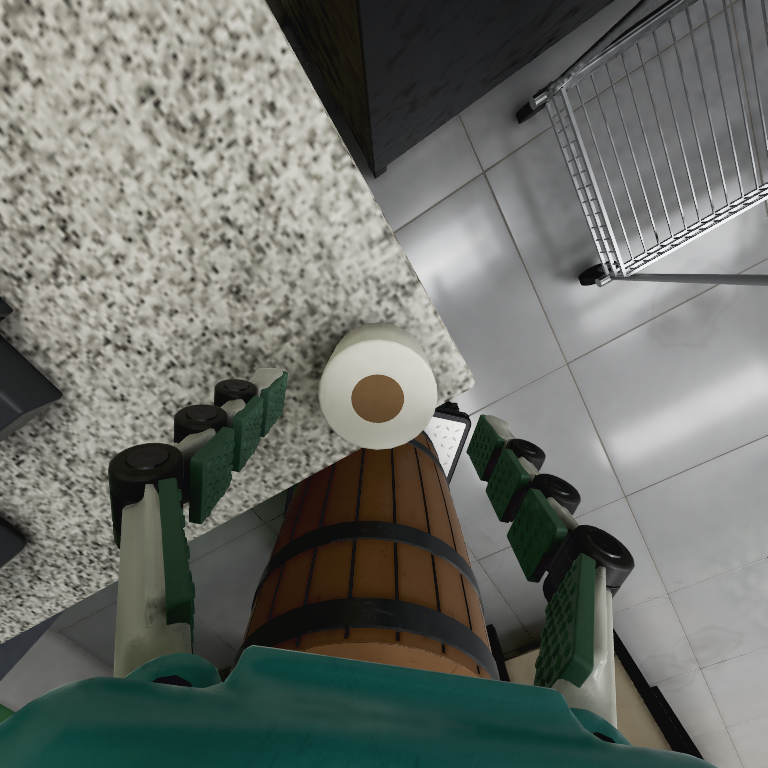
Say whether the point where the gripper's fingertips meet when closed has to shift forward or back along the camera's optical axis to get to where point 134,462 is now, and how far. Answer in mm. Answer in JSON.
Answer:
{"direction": "back", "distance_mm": 73}

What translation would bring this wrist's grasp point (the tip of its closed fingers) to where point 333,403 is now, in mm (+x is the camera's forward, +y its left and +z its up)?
(24, 26, 8)

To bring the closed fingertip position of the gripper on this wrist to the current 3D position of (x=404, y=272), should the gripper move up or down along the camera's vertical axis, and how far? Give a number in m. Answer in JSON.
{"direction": "up", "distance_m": 0.086}

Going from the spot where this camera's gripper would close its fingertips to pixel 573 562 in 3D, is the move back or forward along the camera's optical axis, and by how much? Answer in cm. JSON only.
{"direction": "back", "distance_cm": 6.4}

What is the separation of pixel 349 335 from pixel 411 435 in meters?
0.069

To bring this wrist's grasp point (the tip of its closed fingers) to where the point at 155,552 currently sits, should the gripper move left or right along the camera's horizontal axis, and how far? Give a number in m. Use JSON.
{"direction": "left", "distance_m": 0.040}

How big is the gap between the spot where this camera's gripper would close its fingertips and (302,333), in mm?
95

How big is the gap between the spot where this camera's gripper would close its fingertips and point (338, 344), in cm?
7.4

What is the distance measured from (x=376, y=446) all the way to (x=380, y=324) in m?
0.073

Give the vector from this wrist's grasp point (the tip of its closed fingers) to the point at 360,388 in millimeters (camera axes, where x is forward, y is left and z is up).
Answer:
(21, 11, 16)

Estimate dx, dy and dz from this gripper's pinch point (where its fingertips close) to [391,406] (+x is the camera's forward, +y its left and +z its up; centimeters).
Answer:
(2.5, -0.5, 0.6)

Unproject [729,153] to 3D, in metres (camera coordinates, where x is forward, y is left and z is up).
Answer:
(0.817, -0.868, 0.579)

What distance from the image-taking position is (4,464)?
245 mm

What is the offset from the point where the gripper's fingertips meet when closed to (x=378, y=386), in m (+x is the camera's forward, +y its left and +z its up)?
(0.021, 0.002, 0.017)

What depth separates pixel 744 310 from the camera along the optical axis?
0.956 metres

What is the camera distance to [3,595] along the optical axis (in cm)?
29.6

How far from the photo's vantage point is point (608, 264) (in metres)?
0.760

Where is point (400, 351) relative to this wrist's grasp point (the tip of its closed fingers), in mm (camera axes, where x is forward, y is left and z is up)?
(14, -9, 34)

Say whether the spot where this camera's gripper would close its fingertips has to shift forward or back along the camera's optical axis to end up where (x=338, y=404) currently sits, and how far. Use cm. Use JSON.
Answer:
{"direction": "forward", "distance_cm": 2.5}

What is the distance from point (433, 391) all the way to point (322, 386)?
0.058 metres
